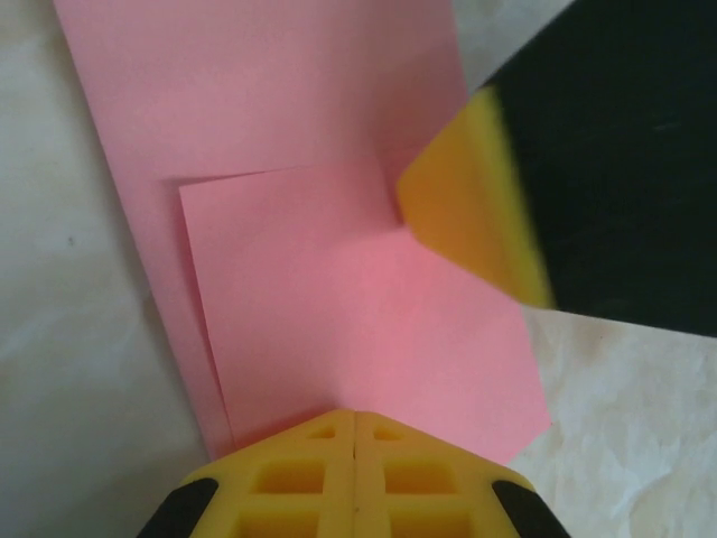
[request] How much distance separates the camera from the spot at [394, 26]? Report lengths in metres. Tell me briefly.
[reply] In camera coordinates, the spot at [394, 26] has a depth of 0.109 m.
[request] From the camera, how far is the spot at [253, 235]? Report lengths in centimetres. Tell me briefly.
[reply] The estimated depth of the spot at [253, 235] from the camera is 8.5 cm.
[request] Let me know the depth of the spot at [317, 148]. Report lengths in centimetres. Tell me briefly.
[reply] From where the picture was taken, the spot at [317, 148] is about 9.4 cm away.
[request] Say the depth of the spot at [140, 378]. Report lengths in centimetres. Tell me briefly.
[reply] The distance from the camera to the spot at [140, 378] is 7.5 cm.
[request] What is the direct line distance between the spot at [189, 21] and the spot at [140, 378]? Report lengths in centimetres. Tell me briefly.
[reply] The distance of the spot at [189, 21] from the spot at [140, 378] is about 6.5 cm.
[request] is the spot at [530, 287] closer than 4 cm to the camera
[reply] Nope.
